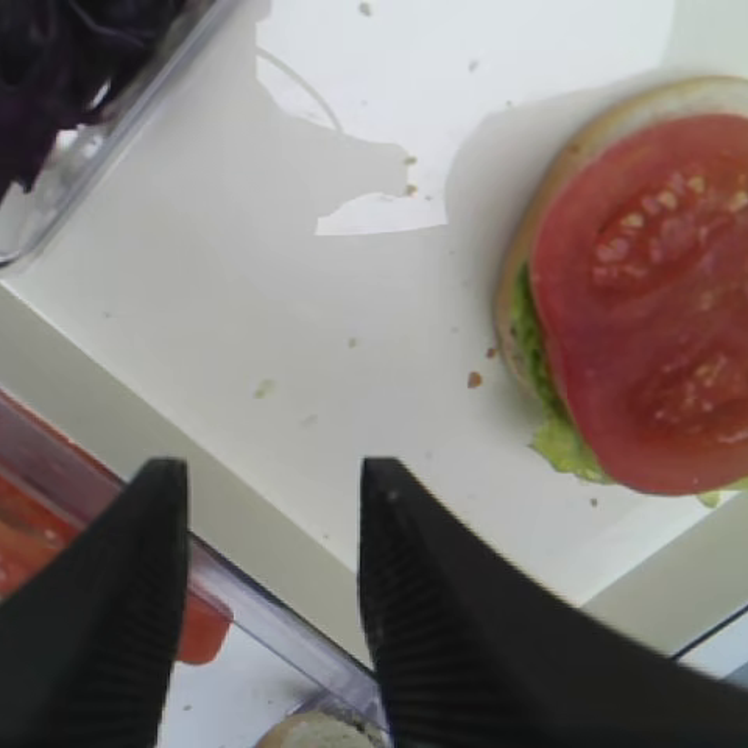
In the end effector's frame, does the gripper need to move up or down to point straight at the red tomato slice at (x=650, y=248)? up
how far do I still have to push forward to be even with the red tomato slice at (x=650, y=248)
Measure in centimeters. 5.1cm
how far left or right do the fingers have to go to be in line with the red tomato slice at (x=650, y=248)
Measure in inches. right 3.1in
